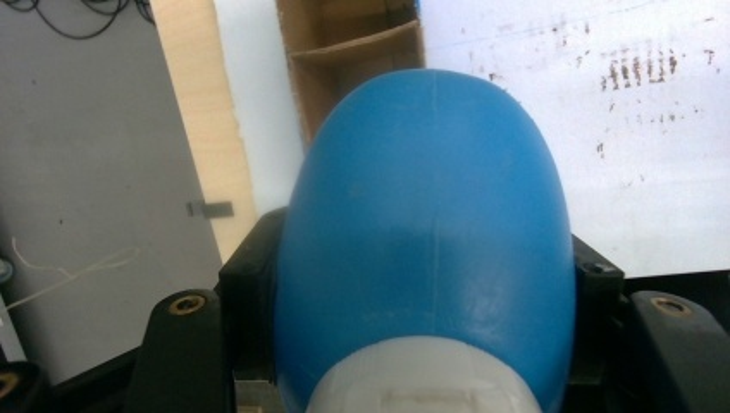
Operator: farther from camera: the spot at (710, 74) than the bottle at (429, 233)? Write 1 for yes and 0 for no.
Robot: 1
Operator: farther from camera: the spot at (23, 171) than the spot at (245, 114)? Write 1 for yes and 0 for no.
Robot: 1
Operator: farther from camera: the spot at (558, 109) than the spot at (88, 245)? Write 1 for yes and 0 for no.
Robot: 0
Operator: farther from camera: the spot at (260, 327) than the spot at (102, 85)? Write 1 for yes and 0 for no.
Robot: 0
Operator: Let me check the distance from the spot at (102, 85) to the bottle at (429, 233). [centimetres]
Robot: 146.5cm
